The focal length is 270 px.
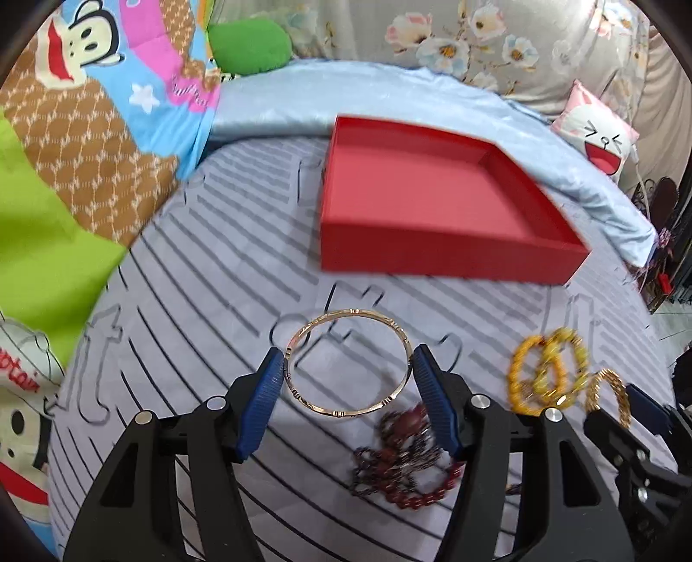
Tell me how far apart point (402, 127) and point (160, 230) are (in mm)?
321

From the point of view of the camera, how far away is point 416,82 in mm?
693

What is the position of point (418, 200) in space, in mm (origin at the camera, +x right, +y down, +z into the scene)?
(76, -85, 265)

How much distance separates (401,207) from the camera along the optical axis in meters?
0.25

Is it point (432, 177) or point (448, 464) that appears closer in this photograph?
point (448, 464)

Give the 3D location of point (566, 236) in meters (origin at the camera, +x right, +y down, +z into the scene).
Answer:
(0.222, -0.045, 0.197)

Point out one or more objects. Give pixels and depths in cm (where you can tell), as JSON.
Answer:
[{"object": "white cartoon pillow", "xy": [599, 133]}, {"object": "floor", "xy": [674, 328]}, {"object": "empty red box", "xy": [454, 254], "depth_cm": 17.6}, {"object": "green cushion", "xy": [249, 45]}, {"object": "light blue quilt", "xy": [268, 108], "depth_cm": 34.1}, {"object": "thin gold bangle", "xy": [346, 312]}]

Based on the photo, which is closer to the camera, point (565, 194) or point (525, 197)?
point (525, 197)

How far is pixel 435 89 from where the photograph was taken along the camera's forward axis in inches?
26.26

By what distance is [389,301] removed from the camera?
182 mm

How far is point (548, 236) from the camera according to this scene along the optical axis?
0.738 ft

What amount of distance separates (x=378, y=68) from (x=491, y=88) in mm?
524

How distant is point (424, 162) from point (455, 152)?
6.1cm

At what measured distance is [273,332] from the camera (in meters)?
0.16

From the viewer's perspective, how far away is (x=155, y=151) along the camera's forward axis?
0.864 ft

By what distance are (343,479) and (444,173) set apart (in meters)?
0.35

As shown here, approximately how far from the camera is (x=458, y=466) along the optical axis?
11.1 cm
